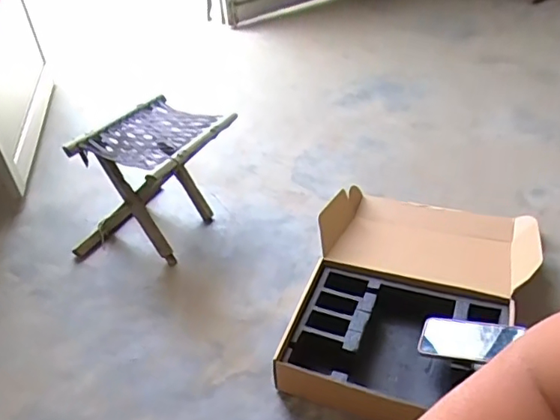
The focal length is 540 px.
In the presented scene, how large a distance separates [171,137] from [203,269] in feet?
1.04

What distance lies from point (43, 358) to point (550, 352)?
0.99 m

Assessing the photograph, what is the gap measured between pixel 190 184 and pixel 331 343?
61.9cm

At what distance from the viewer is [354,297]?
1045mm

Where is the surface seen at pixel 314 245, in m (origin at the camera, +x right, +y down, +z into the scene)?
(0.082, 0.085, 1.294)

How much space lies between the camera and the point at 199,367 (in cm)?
100.4

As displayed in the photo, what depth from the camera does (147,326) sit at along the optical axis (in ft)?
3.57

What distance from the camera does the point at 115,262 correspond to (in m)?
1.29

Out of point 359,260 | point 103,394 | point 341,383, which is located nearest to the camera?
point 341,383

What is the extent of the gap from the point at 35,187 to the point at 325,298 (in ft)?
3.23

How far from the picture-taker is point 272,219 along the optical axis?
1.39 meters

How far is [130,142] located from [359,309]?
63.6 cm

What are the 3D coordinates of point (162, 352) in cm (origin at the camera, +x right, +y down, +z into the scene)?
(-22.4, 27.1, 103.6)

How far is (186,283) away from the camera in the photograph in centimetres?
119.5

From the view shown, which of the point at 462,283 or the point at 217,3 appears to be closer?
the point at 462,283

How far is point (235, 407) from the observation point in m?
0.94

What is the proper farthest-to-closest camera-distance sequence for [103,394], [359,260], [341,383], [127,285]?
[359,260]
[127,285]
[103,394]
[341,383]

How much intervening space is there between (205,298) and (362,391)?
0.43 m

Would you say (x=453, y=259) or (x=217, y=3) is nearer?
(x=453, y=259)

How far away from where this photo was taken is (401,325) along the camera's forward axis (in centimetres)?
104.6

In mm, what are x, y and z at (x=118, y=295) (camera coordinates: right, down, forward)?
(-352, 187, 1181)

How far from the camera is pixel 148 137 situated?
50.41 inches

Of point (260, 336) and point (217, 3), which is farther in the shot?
point (217, 3)
